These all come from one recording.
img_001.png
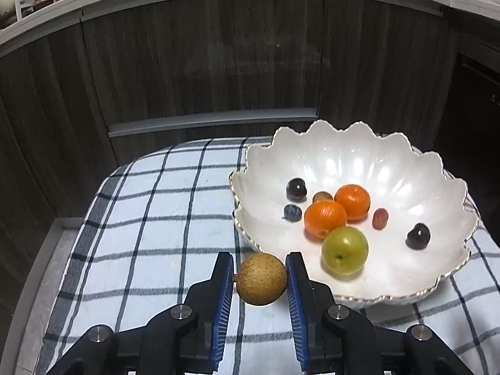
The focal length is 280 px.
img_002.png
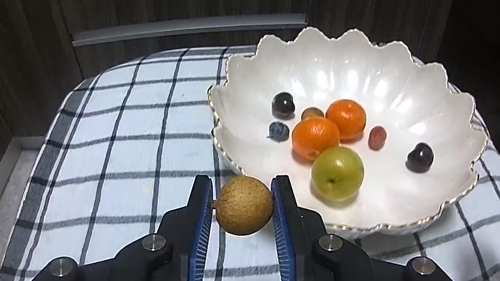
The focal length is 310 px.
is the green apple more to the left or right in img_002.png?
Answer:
Right.
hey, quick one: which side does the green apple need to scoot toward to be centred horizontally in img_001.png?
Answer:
Left.
